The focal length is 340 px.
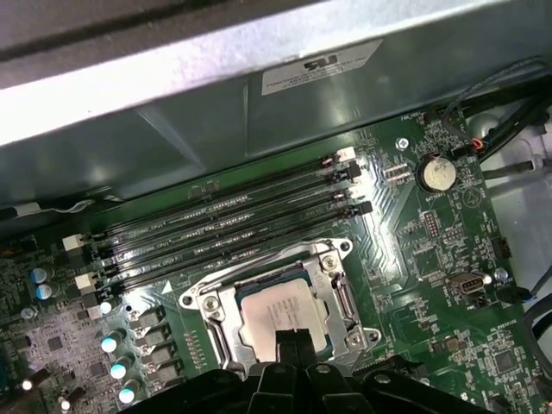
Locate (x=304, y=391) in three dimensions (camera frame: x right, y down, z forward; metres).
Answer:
(0.010, 0.057, 0.107)

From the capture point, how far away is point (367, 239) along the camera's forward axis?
0.200 meters

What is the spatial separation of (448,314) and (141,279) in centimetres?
18.0

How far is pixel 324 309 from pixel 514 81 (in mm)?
193

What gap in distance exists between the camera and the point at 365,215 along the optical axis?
0.657 ft

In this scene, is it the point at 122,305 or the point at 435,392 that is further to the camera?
the point at 122,305

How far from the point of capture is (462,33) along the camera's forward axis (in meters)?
0.098

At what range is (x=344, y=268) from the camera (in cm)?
19.9

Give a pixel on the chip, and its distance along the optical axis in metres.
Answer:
(280, 313), 0.187 metres

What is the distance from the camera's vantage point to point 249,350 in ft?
0.612

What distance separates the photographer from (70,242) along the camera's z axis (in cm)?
16.8

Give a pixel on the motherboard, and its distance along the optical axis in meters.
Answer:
(431, 250), 0.204 meters

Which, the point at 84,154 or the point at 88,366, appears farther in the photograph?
the point at 88,366

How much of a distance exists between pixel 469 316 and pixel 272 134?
163 millimetres

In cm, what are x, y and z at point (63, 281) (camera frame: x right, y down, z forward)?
(-11.5, 3.9, 18.5)

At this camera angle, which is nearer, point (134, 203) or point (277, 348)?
point (277, 348)

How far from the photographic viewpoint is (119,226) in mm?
186

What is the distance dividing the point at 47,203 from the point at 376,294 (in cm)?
17.7

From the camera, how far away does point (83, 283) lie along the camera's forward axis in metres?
0.168
